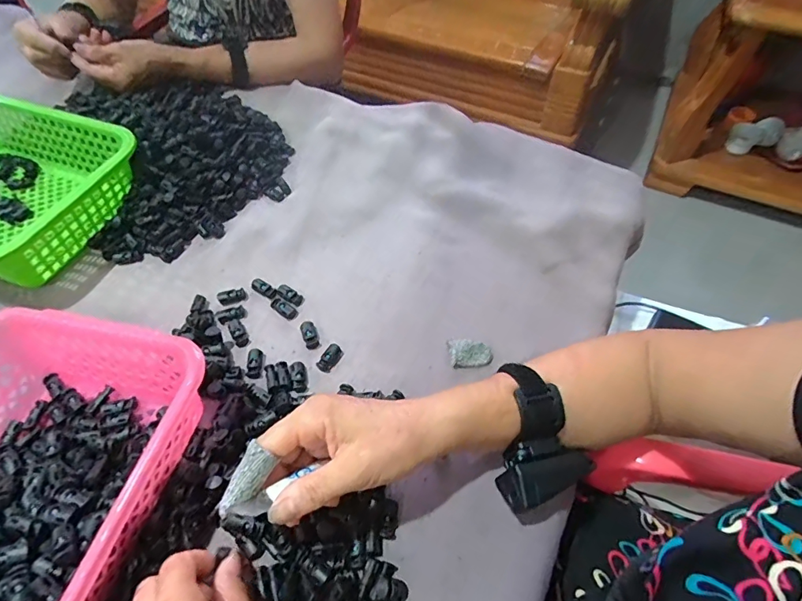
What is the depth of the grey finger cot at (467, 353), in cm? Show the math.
Edges: (448, 354), (492, 353)
Actual size: about 4.2 cm
Apparent size = sqrt((492 - 448)^2 + (354 - 353)^2) = 44 px
Focal length: about 450 px
Distance from the camera = focal length * actual size / apparent size = 450 * 4.2 / 44 = 43.0 cm
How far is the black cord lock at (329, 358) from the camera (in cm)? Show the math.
Edges: (339, 346), (320, 370)
Actual size: about 3.0 cm
Apparent size = sqrt((339 - 320)^2 + (370 - 346)^2) = 31 px
Distance from the camera = focal length * actual size / apparent size = 450 * 3.0 / 31 = 43.5 cm
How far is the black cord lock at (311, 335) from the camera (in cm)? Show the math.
Edges: (306, 320), (314, 349)
Actual size: about 3.0 cm
Apparent size = sqrt((314 - 306)^2 + (349 - 320)^2) = 30 px
Distance from the camera = focal length * actual size / apparent size = 450 * 3.0 / 30 = 45.0 cm
